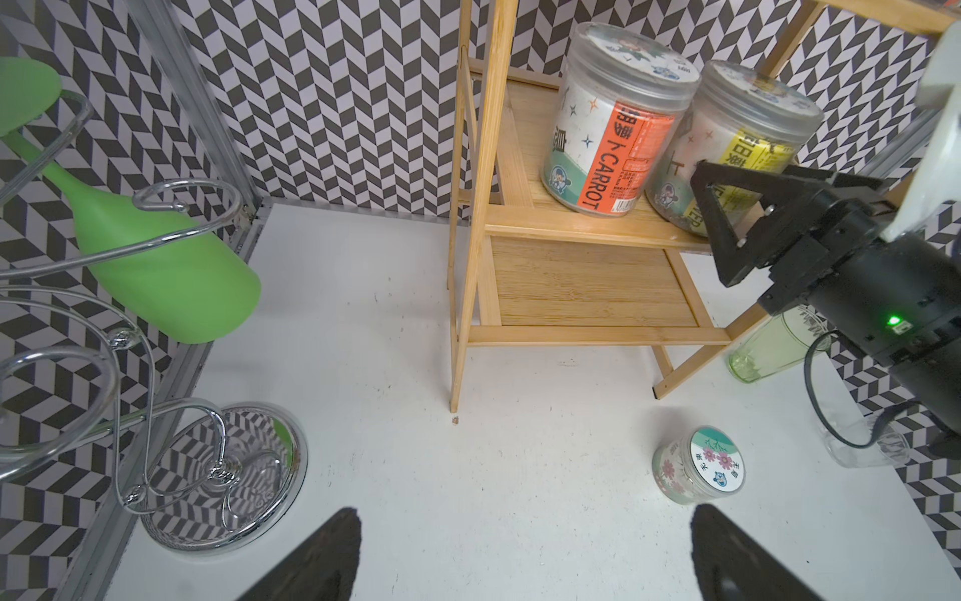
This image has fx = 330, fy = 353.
For the container at (628,84), what's the left/right correction for the gripper (centimetres)? Roughly is fine. Say it as you would aloud. Right: seven centimetres
Estimate the vertical offset, in the gripper frame, from the end-effector axis to the container at (628,84). Give it in centimetres. Roughly is fine. Say it as you would aloud. Up: eleven centimetres
What's the along-axis gap between the gripper tips and the container at (628,84) (centimetres)? Roughly is fine. Say it as you would aloud. Sixteen centimetres
